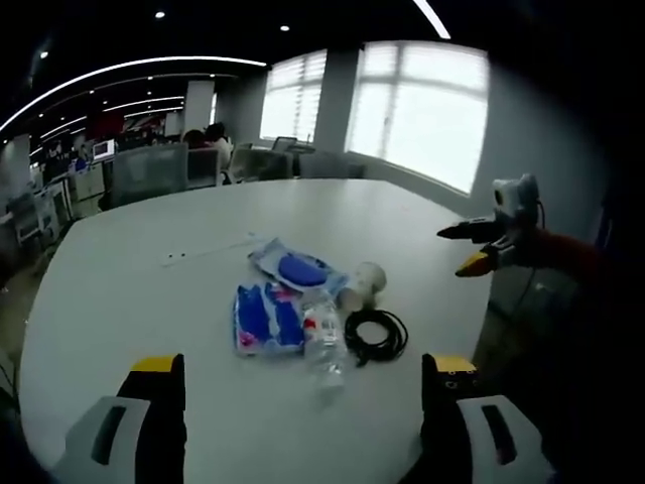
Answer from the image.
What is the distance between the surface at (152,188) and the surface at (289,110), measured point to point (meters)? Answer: ~3.26 m.
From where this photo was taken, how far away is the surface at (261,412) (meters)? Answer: ~0.21 m.
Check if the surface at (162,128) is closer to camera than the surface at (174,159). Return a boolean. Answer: False
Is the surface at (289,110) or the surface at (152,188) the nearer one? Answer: The surface at (152,188).
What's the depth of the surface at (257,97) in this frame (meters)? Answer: ~3.63 m.
